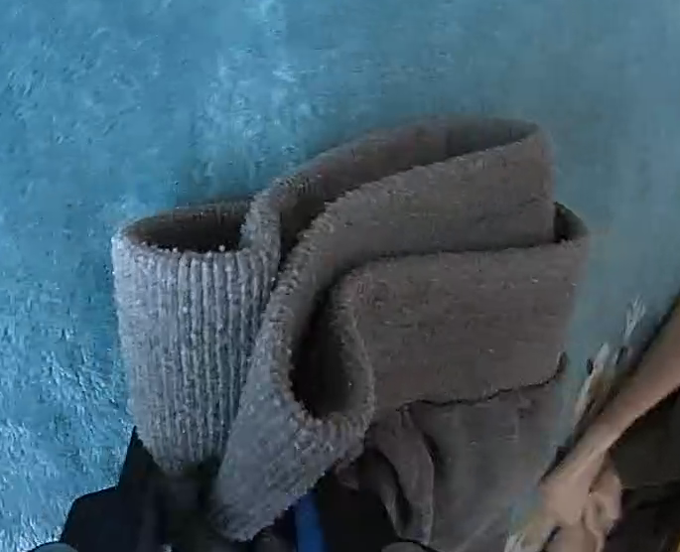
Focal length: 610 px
Is the surface at (342, 267) farther from the camera than the surface at (499, 9), or is it the other way around?
the surface at (499, 9)
Of the surface at (427, 519) and the surface at (581, 325), which has the smaller depth?
the surface at (427, 519)
What's the depth to the surface at (237, 44)?
0.105 metres
nearer the camera? the surface at (148, 344) or the surface at (264, 77)
the surface at (148, 344)
Estimate the real-world distance between the surface at (342, 267) and the surface at (237, 44).
0.045 metres
If I drew a straight line from the surface at (499, 9) to the surface at (264, 77), how long would it be?
0.080 metres
Tell me how far it is between the surface at (148, 344) and the surface at (427, 519).
0.079 metres
